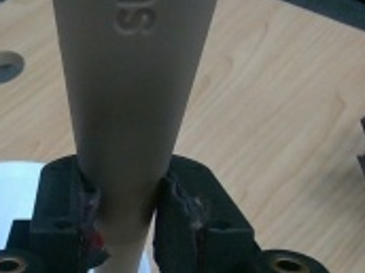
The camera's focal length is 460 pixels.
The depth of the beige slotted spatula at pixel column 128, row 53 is 6.8cm.
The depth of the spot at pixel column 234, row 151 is 38.4cm.
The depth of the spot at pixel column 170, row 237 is 9.2cm.
